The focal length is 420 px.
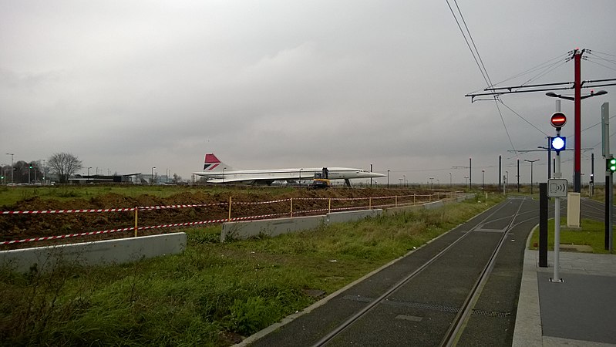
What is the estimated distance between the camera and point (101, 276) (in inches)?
312

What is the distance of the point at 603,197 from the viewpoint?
218 feet

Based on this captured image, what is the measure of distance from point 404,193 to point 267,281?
42691 millimetres

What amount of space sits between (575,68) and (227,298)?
21.9 meters

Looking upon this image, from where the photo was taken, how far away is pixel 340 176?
71.2 metres

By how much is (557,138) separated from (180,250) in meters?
9.55

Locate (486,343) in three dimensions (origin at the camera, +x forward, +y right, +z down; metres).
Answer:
(5.42, 2.30, 2.19)

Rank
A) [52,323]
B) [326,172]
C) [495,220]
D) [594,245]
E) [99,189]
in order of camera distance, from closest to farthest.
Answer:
[52,323] → [594,245] → [495,220] → [99,189] → [326,172]

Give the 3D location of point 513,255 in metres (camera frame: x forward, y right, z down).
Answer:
(12.68, 6.19, 2.48)

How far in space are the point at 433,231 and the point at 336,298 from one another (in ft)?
40.9

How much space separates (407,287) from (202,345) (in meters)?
4.70

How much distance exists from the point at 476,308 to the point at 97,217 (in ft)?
48.1

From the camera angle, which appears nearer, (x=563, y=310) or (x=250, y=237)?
(x=563, y=310)

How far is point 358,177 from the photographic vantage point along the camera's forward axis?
72.2m

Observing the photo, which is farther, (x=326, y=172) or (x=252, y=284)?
(x=326, y=172)

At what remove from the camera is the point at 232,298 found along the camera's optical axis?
22.0 ft

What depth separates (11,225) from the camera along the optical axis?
13711mm

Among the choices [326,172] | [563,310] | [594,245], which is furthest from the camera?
[326,172]

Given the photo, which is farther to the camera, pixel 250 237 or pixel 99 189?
pixel 99 189

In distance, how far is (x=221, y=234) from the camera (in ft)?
44.7

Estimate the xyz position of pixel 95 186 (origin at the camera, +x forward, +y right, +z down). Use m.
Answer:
(42.66, -21.54, 1.37)

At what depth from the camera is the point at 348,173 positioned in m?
71.6

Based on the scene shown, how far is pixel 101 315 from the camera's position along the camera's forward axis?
16.1 feet
